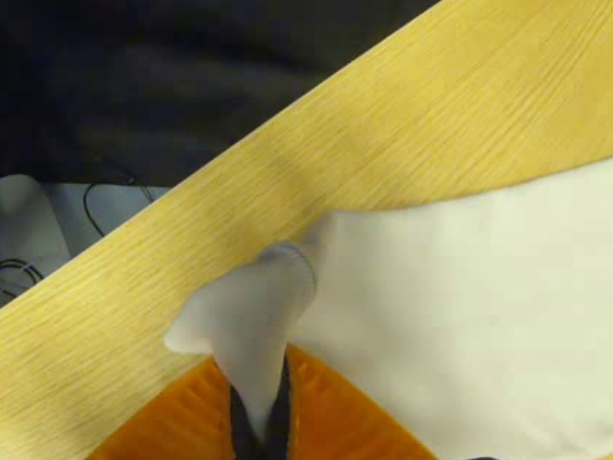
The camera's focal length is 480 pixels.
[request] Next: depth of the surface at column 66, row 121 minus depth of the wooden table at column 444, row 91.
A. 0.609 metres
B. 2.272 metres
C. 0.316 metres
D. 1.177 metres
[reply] A
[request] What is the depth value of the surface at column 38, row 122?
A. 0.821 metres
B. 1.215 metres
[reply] A
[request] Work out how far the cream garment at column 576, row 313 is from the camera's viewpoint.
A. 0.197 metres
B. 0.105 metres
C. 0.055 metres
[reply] A
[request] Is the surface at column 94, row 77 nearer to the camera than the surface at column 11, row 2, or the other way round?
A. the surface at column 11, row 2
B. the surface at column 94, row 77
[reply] A
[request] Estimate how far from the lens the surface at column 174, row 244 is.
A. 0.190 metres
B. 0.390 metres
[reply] A
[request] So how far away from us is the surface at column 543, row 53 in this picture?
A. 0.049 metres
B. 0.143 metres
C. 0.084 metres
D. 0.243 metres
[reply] D
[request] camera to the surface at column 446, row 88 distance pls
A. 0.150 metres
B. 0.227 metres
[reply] B
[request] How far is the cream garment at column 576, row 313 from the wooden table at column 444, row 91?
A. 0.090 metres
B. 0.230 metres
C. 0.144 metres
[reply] C
